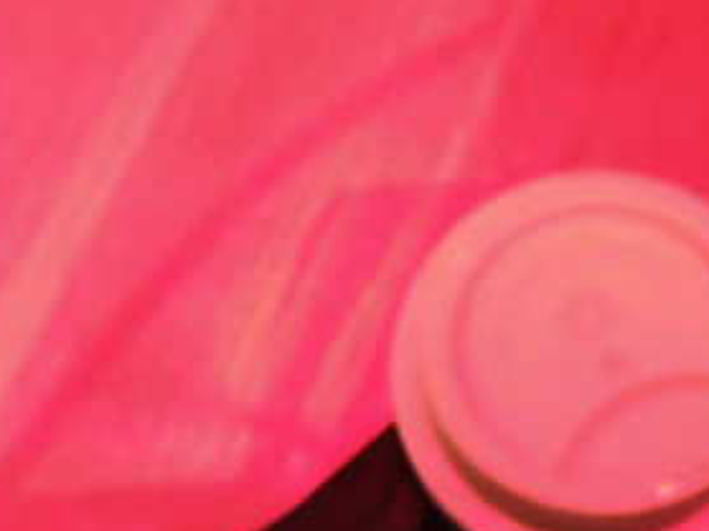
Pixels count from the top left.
Prompt: What depth does the camera see point (397,54) at?
Response: ~6.2in

Prompt: How far is point (425,179) from where the picture was taken?
Response: ~5.8in

Prompt: Distance between point (631,130) and point (207,146) please
Response: ~2.2in

Prompt: what is distance between point (306,275) and point (425,179)
Response: ~0.8in

Prompt: Estimate depth: point (631,130).
Response: ~5.8in

